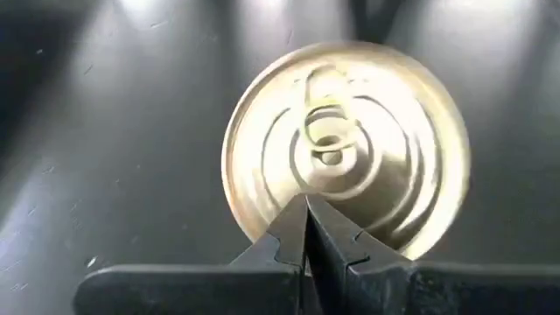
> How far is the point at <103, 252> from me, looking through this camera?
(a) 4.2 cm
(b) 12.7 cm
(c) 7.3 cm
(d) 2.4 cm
(b)
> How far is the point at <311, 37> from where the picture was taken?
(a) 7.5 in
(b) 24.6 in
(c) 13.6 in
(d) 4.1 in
(a)
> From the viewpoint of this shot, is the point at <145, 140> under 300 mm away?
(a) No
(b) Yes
(b)
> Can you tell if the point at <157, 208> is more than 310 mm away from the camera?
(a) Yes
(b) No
(b)
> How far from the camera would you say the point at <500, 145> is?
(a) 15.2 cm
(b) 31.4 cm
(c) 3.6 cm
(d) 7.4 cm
(a)
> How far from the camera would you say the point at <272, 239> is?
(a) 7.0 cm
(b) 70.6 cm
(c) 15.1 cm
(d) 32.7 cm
(a)
